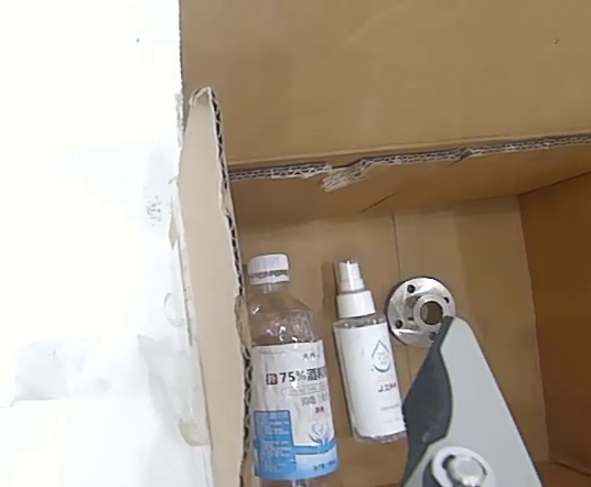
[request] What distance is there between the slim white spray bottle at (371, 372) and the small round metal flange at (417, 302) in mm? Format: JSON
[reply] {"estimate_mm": 70}
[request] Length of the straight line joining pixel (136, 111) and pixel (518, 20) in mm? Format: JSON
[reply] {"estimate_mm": 272}
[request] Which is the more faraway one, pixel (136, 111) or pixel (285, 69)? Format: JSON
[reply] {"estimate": "pixel (136, 111)"}
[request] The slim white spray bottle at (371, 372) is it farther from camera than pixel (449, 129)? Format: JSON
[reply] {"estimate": true}
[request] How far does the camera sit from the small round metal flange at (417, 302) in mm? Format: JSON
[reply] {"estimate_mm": 442}
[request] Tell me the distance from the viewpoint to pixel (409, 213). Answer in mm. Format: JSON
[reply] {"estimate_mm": 471}
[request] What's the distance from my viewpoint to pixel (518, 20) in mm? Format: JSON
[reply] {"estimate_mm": 265}
